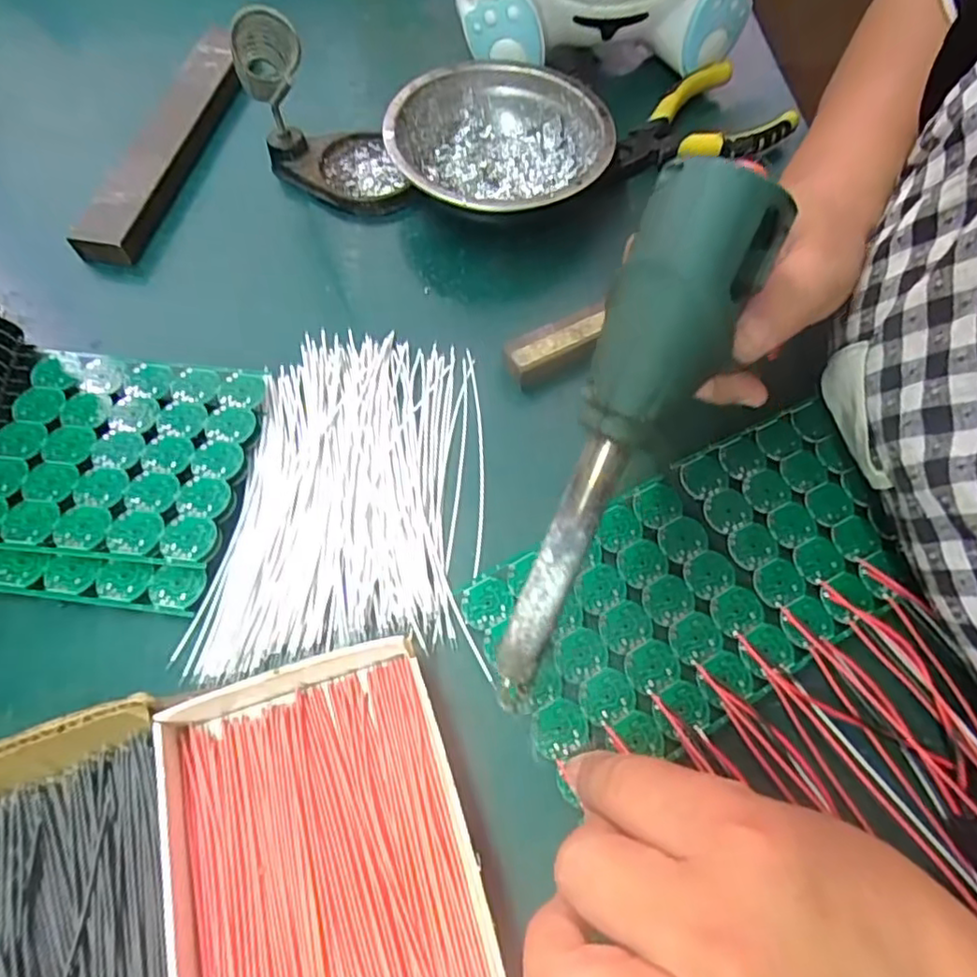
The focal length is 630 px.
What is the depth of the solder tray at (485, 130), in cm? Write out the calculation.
Edge pixels: (382, 139), (616, 139)
Physical span ≈ 13.6 cm
Span in the image = 616 - 382 = 234 px
Depth = focal length · physical span / span in the image = 630 · 13.6 / 234 = 36.6 cm
